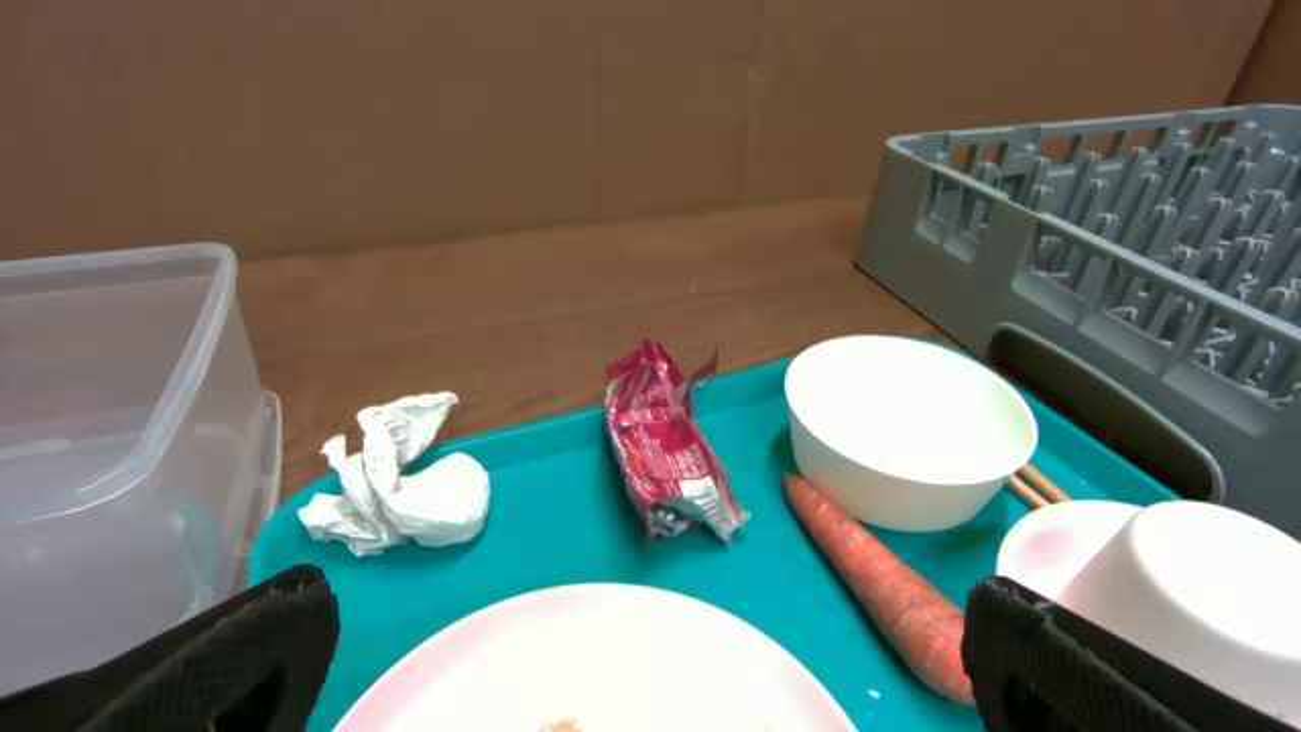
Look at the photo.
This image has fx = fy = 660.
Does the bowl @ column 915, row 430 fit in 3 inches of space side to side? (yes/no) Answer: no
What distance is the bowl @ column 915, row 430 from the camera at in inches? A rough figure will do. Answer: The depth of the bowl @ column 915, row 430 is 14 inches.
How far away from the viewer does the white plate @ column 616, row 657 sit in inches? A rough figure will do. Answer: The white plate @ column 616, row 657 sits 10 inches from the camera.
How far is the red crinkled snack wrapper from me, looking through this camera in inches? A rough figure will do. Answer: The red crinkled snack wrapper lies at roughly 12 inches from the camera.
